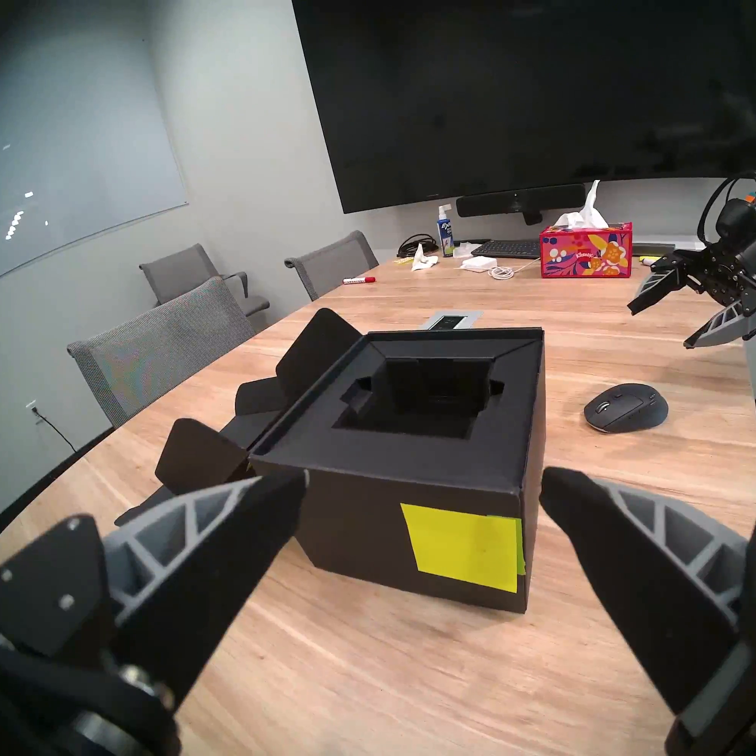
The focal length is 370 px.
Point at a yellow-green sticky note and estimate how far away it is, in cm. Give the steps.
Location: (465, 552)
Opposite edges: (410, 541), (523, 556)
Size in the image = √((523 - 410)² + (556 - 541)²) = 114 px
Real size ≈ 8.0 cm
Distance = focal length × real size / size in the image = 370 × 8.0 / 114 = 26.0 cm
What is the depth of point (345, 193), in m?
1.57
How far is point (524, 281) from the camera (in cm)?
99.8
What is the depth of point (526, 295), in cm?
89.5
